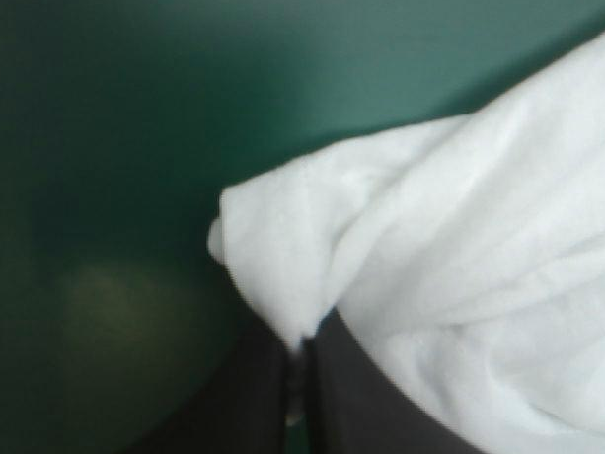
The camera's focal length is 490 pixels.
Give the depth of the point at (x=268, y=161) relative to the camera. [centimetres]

It's about 11.5 cm away.

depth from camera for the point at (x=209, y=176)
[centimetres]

Estimated at 11.5 cm.

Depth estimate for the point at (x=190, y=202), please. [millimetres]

Around 117 mm.

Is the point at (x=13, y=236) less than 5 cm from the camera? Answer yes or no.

no

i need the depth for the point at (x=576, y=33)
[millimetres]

110 mm.

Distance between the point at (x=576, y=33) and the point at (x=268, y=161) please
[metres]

Somewhere around 0.076 m.

